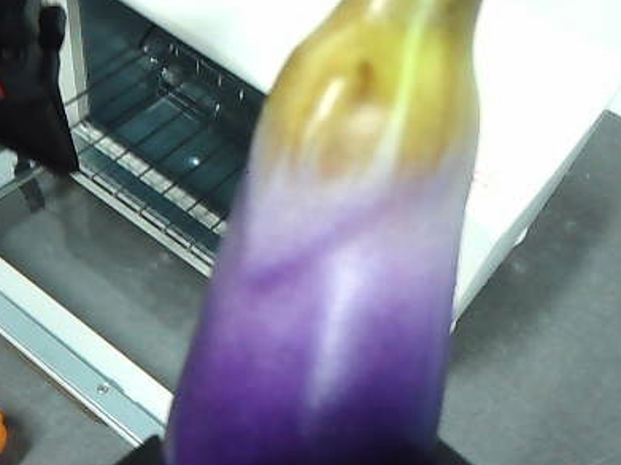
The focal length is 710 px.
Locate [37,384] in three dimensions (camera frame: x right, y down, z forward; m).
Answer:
(-0.188, 0.105, 0.482)

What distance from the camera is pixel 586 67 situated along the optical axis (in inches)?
18.95

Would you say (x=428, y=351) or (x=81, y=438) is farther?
(x=81, y=438)

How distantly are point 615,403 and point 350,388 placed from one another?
0.551 m

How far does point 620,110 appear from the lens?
808 millimetres

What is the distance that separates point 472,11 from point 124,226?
51.4cm

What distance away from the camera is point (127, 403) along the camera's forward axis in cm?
45.2

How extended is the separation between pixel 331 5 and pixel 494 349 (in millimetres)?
296

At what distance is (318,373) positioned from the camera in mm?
84

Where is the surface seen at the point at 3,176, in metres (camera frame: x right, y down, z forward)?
(-0.240, -0.043, 0.559)

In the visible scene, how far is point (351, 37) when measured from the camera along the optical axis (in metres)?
0.094

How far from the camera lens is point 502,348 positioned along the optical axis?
22.92 inches

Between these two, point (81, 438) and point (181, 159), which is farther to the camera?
point (181, 159)

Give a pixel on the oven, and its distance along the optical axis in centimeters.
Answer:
(537, 96), 45.2 centimeters

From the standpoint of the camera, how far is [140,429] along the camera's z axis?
0.444 metres

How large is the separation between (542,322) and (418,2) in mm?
551

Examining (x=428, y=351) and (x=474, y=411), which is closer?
(x=428, y=351)

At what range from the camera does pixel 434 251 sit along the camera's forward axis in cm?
9.1

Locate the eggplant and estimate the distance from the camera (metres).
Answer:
(342, 335), 0.085 metres
